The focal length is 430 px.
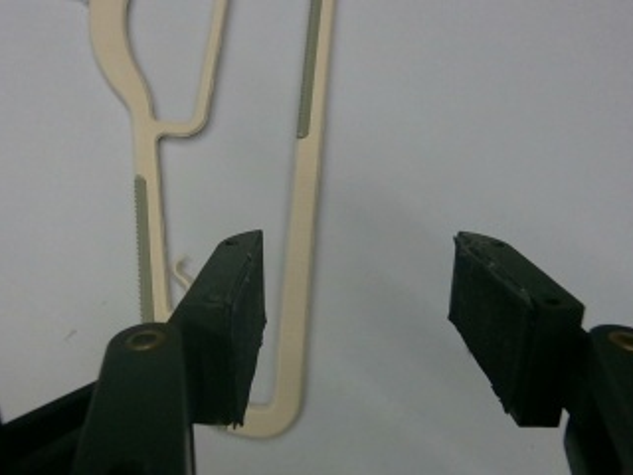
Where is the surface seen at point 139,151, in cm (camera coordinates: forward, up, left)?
(21.4, 4.3, 8.8)

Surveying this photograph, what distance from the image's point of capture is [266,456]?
0.181 meters

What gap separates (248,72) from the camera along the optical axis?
0.229 metres

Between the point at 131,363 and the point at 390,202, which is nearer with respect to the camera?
the point at 131,363

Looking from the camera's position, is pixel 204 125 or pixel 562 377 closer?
pixel 562 377

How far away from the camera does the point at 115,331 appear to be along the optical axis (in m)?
0.190

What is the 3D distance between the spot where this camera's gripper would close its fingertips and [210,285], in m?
0.045

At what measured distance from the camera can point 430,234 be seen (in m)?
0.210

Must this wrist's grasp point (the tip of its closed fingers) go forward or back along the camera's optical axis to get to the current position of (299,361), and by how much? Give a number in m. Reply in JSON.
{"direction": "forward", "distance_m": 0.079}

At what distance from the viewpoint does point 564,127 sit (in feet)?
0.754

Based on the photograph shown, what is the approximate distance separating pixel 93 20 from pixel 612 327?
0.269 metres

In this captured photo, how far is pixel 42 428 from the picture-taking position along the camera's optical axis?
6.1 centimetres

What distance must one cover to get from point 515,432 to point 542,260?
8.1cm

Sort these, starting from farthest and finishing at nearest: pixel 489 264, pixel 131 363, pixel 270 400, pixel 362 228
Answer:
pixel 362 228 → pixel 270 400 → pixel 489 264 → pixel 131 363

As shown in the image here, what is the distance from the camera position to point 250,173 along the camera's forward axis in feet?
0.701

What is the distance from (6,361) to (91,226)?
0.067m

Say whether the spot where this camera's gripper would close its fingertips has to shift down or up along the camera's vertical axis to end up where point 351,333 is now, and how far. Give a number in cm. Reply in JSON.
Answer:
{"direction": "down", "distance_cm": 3.7}

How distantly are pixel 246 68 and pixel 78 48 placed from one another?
0.089 m

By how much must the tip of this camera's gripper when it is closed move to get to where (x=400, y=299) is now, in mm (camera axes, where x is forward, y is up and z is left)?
(88, -23, -29)

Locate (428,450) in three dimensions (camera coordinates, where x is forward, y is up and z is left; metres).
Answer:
(0.184, -0.092, -0.048)

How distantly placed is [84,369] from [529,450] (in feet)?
0.646

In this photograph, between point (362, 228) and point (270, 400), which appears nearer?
point (270, 400)

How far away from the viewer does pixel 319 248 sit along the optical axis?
0.671 feet

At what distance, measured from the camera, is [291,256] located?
0.668 ft

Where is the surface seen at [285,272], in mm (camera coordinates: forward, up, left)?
(201, -16, 14)

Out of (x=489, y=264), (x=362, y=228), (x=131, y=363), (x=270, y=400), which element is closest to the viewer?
(x=131, y=363)

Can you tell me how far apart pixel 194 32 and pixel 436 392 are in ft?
0.724
